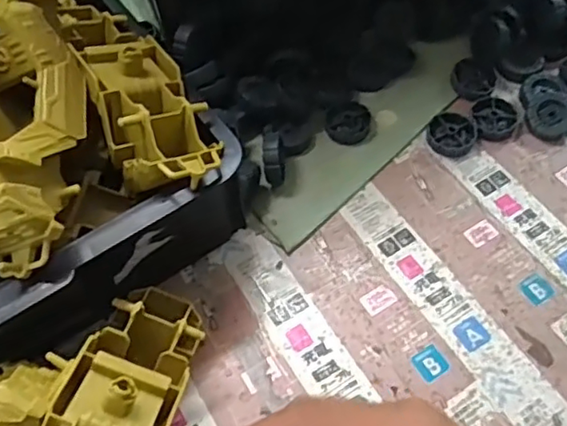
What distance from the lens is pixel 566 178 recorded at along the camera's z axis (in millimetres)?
470

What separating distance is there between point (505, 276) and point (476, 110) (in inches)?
5.83

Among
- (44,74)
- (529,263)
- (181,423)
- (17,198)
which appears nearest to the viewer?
(17,198)

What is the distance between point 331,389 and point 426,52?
0.316m

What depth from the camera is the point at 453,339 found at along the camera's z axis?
412 mm

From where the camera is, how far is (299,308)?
0.432m

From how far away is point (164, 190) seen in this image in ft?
1.201

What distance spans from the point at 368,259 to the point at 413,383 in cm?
9.3

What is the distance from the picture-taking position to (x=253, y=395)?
403mm

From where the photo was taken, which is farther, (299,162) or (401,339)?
(299,162)

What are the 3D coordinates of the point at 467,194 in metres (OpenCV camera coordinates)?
(0.143, -0.014, 0.471)

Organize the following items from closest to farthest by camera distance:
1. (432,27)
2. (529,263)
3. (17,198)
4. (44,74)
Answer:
(17,198) → (44,74) → (529,263) → (432,27)

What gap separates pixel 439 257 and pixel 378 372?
98 mm

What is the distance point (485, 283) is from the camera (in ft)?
1.417

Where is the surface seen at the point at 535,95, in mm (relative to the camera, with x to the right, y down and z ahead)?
(210, -97, 499)

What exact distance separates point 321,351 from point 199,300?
0.308 ft

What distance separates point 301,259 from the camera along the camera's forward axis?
0.453 metres

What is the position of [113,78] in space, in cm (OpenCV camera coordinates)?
(-10.4, -8.2, 38.0)

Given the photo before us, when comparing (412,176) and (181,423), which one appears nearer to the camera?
(181,423)

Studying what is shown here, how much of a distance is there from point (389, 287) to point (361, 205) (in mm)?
72

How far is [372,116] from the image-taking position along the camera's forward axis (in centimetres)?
51.6

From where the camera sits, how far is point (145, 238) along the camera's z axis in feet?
1.294

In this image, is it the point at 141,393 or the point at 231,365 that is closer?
the point at 141,393
